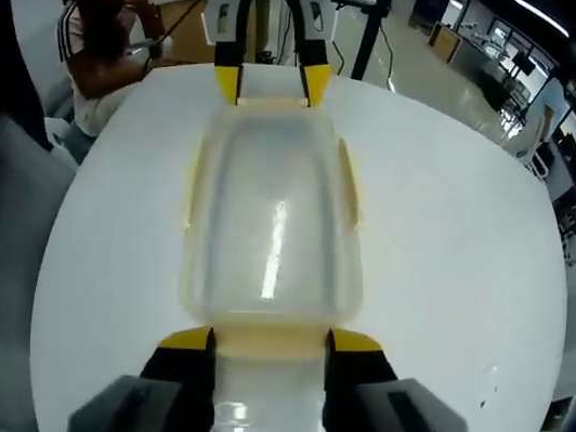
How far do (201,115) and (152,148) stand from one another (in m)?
0.079

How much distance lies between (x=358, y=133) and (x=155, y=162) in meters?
0.256

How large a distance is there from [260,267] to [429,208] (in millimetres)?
214

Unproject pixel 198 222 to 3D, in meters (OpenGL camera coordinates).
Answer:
(-0.082, -0.006, -0.198)

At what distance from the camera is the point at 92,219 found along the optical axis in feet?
0.603

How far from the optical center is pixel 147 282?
17.0 centimetres

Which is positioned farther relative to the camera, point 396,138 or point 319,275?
point 396,138

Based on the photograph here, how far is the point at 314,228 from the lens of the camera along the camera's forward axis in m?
0.206

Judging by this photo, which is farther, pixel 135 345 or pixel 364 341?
pixel 135 345

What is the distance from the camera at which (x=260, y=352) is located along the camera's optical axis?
10.4 centimetres

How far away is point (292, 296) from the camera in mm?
180

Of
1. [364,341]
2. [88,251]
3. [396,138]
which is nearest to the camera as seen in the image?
[364,341]

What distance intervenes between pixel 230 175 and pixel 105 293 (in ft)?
0.572

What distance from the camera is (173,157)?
0.228 metres

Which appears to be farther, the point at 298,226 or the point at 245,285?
the point at 298,226

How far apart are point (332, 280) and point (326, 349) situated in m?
0.095

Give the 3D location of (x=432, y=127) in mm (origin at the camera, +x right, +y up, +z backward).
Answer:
(261, 157, -324)

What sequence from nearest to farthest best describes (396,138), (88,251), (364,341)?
(364,341), (88,251), (396,138)

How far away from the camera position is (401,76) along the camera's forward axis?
1.966 meters

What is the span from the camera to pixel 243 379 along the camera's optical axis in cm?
14.8

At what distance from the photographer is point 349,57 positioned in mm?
1890

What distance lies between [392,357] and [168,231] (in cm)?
24.5

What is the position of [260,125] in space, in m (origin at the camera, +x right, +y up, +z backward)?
(-0.031, 0.107, -0.251)
